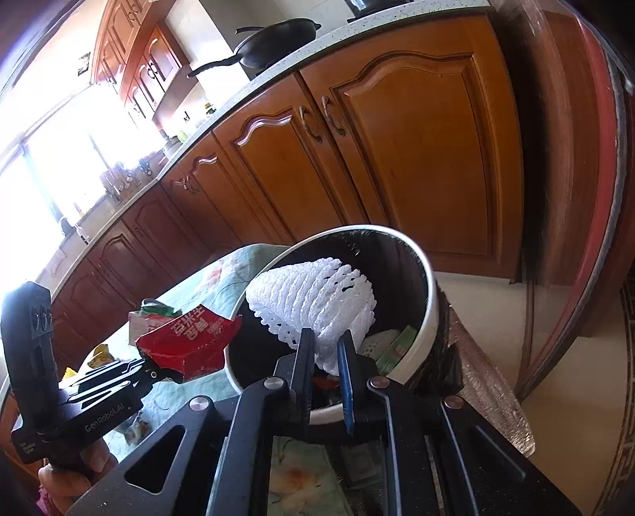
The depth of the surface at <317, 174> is 68cm.
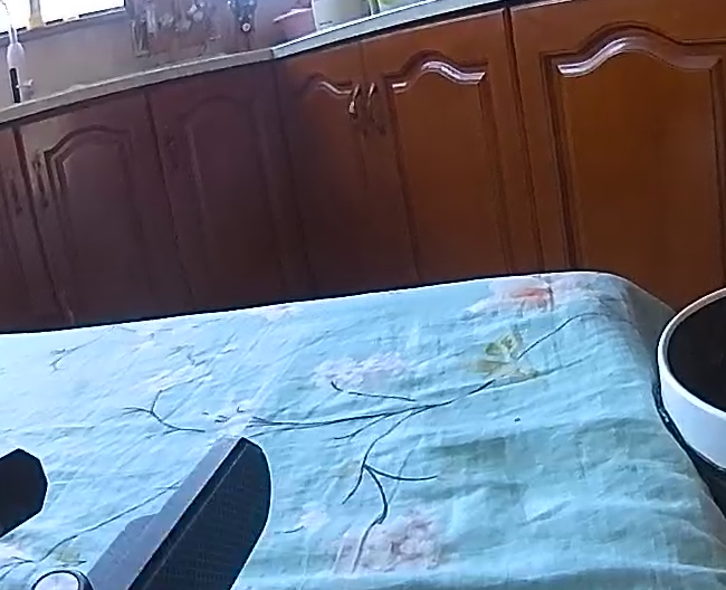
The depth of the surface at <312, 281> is 194cm.
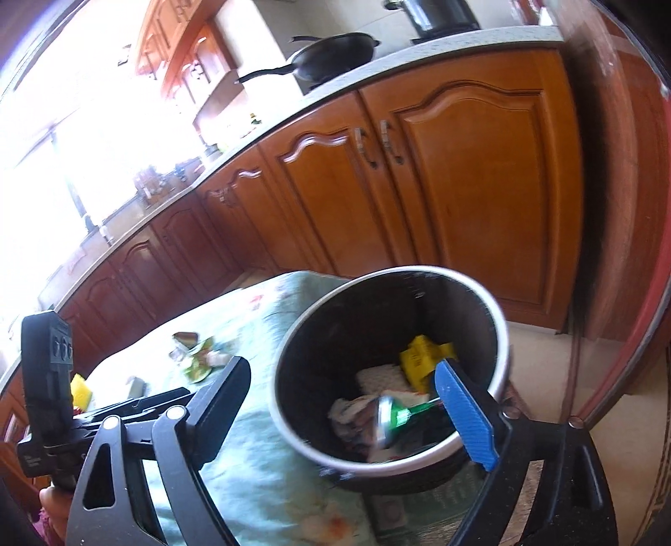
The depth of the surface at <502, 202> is 45cm.
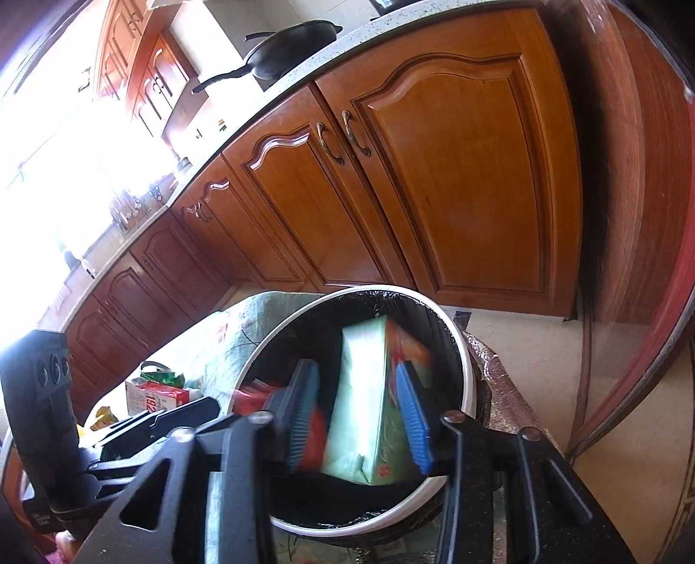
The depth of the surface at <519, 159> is 35cm.
